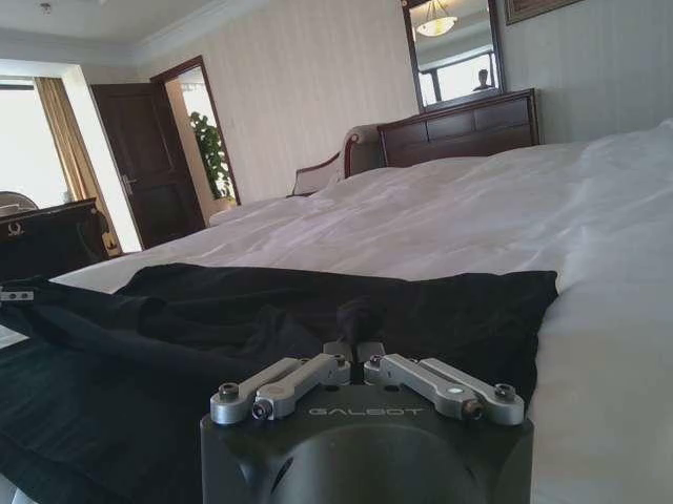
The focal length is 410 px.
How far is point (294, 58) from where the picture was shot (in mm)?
3960

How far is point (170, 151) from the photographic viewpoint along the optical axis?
5.01 m

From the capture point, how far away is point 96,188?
15.716ft

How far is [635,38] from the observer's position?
271.4 cm

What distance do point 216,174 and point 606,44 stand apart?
430.2 centimetres

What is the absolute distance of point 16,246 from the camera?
2.91 metres

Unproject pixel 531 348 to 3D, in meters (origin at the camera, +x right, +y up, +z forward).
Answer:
(0.137, -0.063, 0.282)

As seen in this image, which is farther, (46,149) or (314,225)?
(46,149)

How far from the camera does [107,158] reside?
4.50 meters

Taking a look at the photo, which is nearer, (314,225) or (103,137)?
(314,225)

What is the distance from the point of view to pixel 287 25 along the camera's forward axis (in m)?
3.89

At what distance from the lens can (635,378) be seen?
237 mm

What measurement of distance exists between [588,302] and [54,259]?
3681 mm

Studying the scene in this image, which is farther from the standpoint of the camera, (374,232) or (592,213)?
(374,232)

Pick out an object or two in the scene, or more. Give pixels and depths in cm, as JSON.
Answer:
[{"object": "black fabric", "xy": [315, 305], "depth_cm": 43.5}]

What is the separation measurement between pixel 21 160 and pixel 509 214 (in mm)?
5278

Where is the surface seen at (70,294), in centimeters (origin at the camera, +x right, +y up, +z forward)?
(-28.4, -4.2, 44.5)

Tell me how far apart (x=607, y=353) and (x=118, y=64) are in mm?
5629
